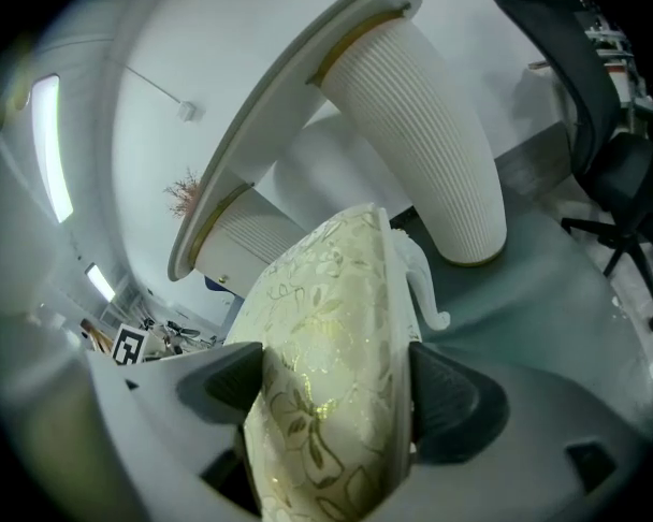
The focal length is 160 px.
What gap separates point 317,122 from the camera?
581 millimetres

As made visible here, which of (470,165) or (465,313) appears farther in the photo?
(465,313)

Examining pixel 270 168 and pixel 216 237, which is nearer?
pixel 216 237

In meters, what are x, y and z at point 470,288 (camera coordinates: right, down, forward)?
(0.480, 0.090, 0.426)

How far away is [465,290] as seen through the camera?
43.7cm

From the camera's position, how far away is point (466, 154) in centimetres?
24.0

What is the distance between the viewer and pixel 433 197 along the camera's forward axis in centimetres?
36.4

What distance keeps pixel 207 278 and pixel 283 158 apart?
3.191 ft

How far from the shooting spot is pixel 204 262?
0.462 meters

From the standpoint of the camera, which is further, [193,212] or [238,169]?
[238,169]

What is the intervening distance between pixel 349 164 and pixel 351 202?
19.3 centimetres

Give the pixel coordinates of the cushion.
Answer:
[328, 388]

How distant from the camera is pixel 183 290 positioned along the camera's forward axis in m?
1.948

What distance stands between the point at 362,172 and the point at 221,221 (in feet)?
2.075

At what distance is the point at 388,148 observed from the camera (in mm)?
330

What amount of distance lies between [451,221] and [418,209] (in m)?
0.119

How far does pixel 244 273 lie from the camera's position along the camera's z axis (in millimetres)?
502

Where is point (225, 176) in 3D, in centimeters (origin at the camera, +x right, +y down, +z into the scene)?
(-24.3, -20.2, 33.0)
